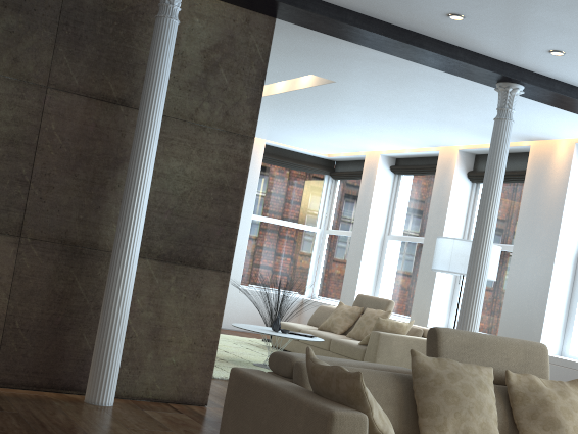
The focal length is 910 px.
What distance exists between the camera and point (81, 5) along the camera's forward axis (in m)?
6.08

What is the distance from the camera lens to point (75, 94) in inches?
239

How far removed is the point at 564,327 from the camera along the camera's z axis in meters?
9.98

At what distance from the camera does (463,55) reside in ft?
23.0

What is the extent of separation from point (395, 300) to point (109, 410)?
762 centimetres

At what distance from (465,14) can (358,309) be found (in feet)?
19.5

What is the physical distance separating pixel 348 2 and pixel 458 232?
5980 millimetres

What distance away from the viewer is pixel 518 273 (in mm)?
10343

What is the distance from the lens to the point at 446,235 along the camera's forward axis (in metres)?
11.7

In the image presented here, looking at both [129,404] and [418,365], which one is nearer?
[418,365]

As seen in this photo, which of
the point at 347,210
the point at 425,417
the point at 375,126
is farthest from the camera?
the point at 347,210

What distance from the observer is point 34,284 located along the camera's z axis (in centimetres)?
599

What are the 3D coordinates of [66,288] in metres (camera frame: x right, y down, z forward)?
(-1.50, 0.48, 6.09)

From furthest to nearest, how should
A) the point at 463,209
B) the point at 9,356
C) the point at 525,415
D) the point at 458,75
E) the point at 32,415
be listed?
1. the point at 463,209
2. the point at 458,75
3. the point at 9,356
4. the point at 32,415
5. the point at 525,415

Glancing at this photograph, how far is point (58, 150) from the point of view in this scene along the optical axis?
19.8 ft

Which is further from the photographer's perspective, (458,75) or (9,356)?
(458,75)

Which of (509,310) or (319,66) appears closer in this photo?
(319,66)

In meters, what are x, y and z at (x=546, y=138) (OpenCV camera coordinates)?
(2.81, -0.85, 9.97)

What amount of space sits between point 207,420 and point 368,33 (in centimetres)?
300

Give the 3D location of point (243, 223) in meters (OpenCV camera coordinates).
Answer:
(-0.71, 0.10, 14.11)

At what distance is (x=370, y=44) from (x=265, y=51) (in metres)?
0.84

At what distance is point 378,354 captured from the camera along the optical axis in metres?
9.96

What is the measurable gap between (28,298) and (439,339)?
112 inches
